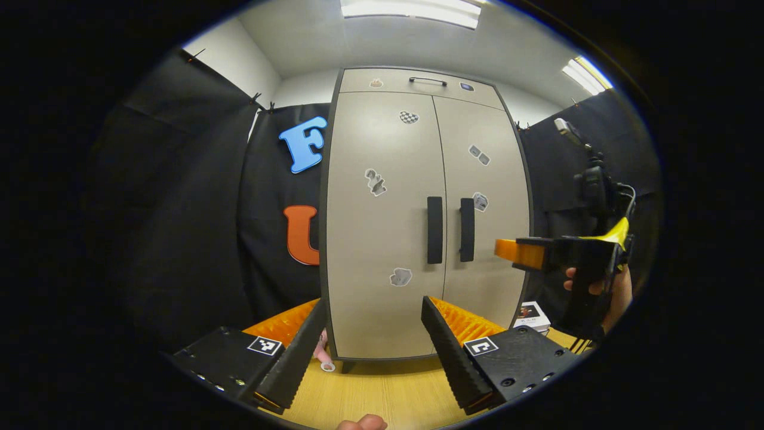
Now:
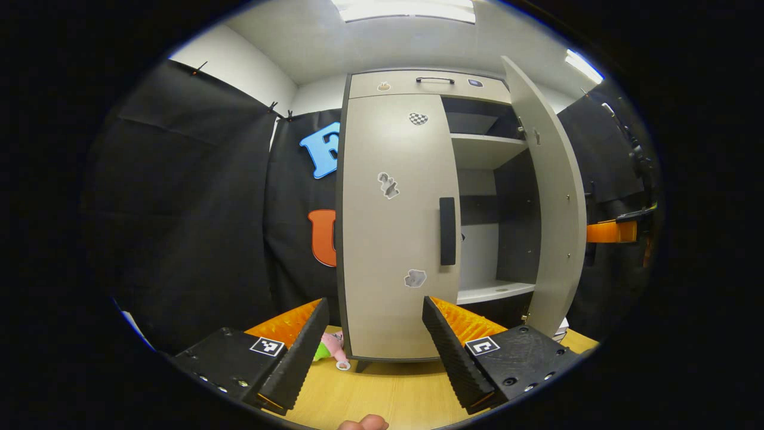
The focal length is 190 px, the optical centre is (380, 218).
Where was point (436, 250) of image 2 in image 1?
[423, 249]
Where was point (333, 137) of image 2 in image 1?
[314, 132]
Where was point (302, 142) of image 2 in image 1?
[281, 135]
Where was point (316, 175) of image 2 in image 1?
[294, 170]
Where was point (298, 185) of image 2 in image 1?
[274, 179]
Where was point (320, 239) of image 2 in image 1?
[296, 236]
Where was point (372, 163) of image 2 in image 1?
[360, 160]
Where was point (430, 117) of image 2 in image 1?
[421, 116]
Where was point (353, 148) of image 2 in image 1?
[341, 143]
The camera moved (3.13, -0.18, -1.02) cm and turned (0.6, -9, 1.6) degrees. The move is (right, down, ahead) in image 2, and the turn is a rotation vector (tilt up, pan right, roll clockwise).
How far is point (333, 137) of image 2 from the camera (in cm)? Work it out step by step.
Match in image 1: (314, 132)
Lens distortion: too large to triangulate
Estimated depth ~ 91.0 cm
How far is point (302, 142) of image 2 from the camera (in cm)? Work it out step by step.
Match in image 1: (281, 135)
Lens distortion: too large to triangulate
Estimated depth ~ 92.3 cm
